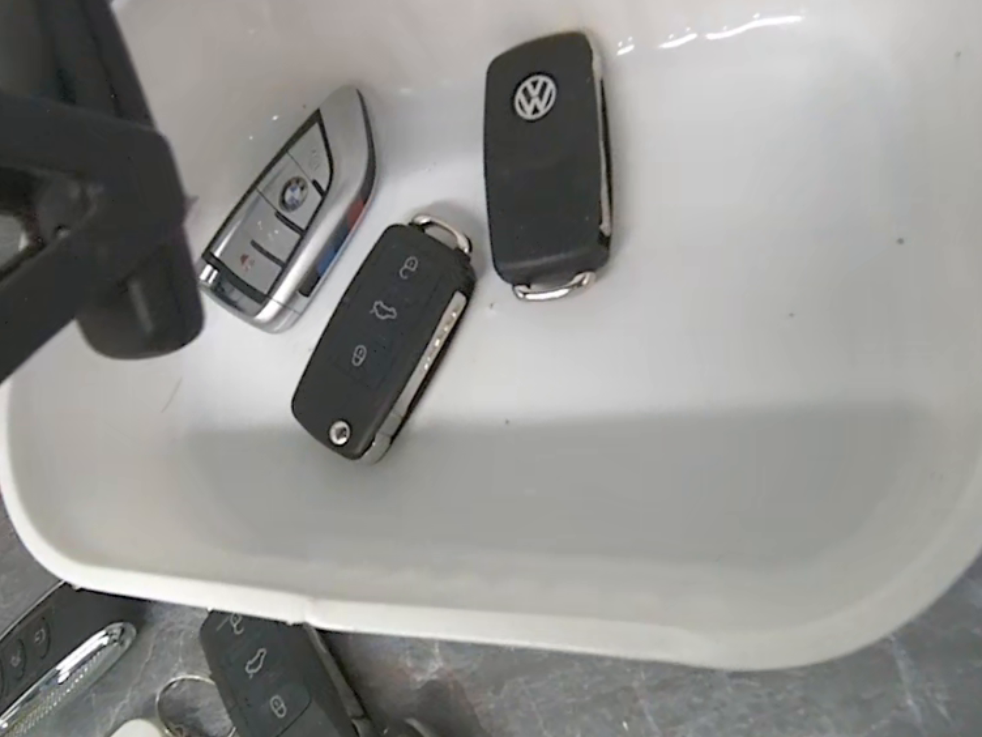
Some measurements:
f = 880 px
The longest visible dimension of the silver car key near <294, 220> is 0.072 m.
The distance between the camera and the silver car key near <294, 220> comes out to 0.276 m.
